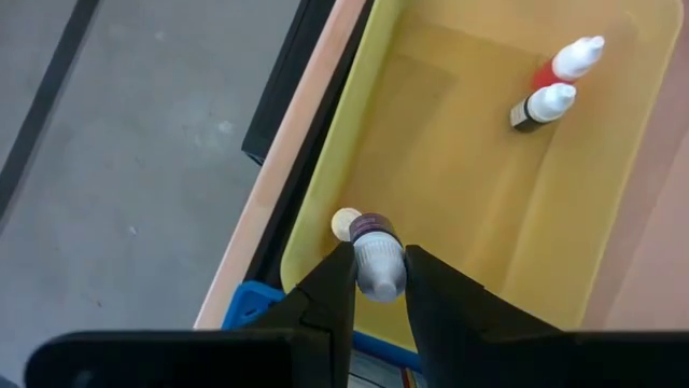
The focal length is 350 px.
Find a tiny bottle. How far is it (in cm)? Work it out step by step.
Pixel: (544, 107)
Edge pixels: (536, 92), (550, 121)
Apparent span = sqrt((550 - 536)**2 + (121 - 92)**2) = 32 px
Actual span ~ 1.7 cm
Depth = focal length * actual span / apparent span = 350 * 1.7 / 32 = 18.6 cm
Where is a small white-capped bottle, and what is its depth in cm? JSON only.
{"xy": [379, 251], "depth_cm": 10.6}
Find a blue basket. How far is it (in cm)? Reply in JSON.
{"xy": [256, 296], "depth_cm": 16.7}
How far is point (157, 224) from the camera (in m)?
1.101
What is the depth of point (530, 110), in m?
0.189
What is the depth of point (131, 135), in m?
1.122
